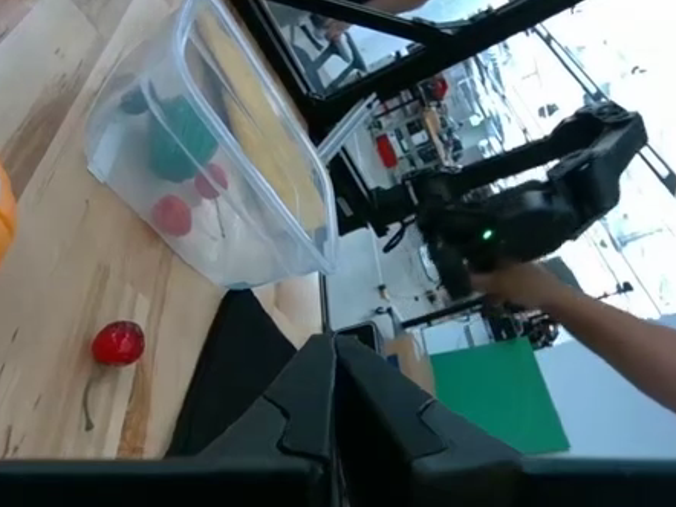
- Is the gripper's aim off the small cherry at (118,345) by no more than 4.5 centimetres? (yes/no)
- no
